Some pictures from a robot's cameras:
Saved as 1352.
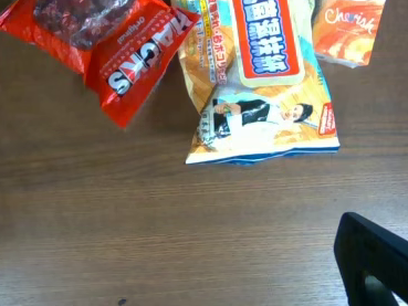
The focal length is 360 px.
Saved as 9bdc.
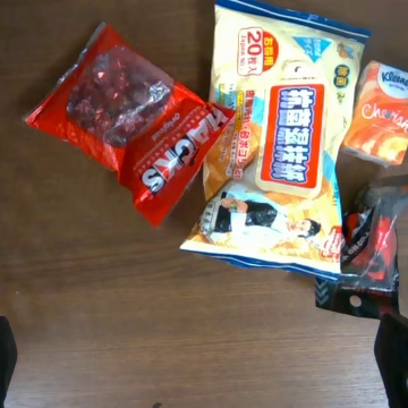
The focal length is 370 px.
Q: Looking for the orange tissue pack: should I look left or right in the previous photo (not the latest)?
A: right
